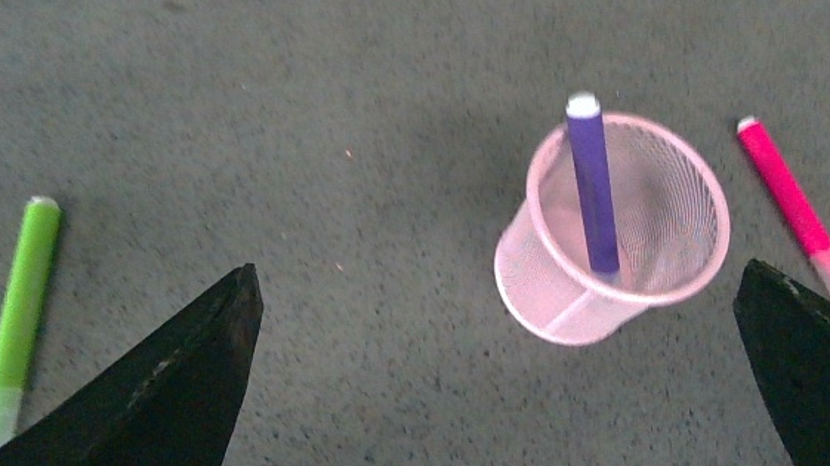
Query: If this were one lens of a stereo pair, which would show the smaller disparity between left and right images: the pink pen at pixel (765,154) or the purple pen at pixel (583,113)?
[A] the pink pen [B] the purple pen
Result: A
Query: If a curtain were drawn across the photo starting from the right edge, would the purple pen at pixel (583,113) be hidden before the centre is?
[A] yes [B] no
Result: A
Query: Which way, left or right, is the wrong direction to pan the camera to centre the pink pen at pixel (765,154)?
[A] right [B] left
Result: B
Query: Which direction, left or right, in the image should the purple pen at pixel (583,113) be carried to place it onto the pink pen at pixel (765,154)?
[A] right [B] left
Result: A
